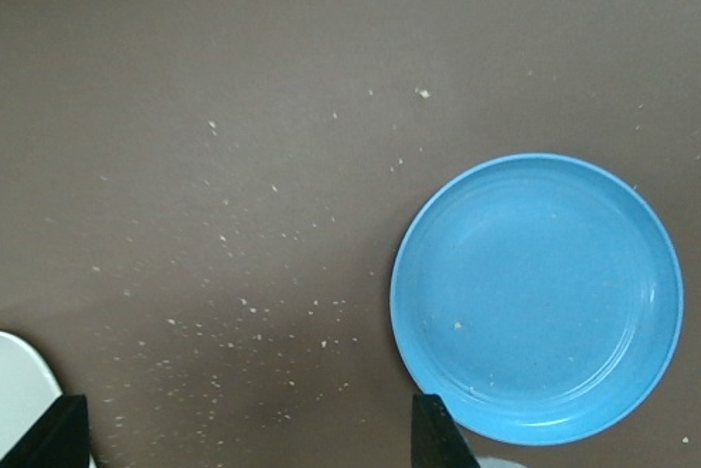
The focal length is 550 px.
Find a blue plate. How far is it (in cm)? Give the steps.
Position in the image: (538, 295)
Edge pixels: (434, 196), (640, 402)
Size in the image = sqrt((640 - 434)^2 + (402 - 196)^2) = 291 px
Real size: about 19.7 cm
Depth = focal length * real size / size in the image = 550 * 19.7 / 291 = 37.2 cm
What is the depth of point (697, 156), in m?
0.395
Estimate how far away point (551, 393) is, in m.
0.385
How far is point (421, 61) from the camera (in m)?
0.398
